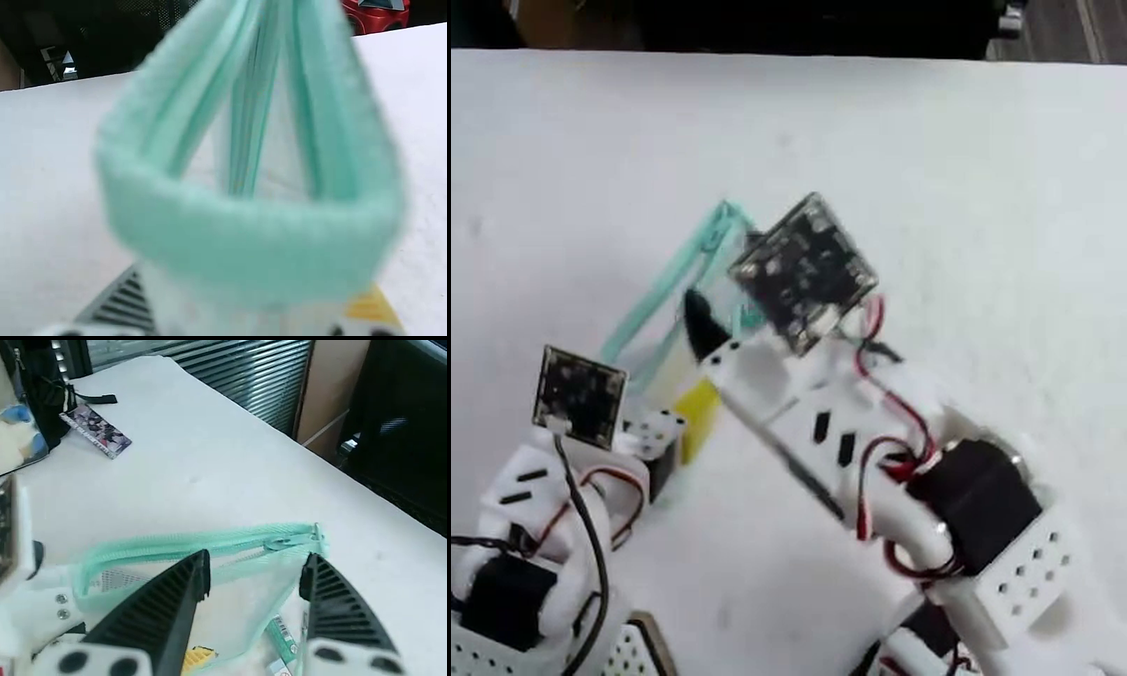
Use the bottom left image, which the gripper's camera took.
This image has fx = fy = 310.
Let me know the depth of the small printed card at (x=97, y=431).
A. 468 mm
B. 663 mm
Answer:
A. 468 mm
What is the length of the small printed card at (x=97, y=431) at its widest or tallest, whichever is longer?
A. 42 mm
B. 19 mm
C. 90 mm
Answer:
C. 90 mm
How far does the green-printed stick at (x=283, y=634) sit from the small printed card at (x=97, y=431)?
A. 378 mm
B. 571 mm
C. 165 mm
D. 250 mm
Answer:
A. 378 mm
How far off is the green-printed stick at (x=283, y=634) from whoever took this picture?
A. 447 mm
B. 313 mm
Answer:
B. 313 mm
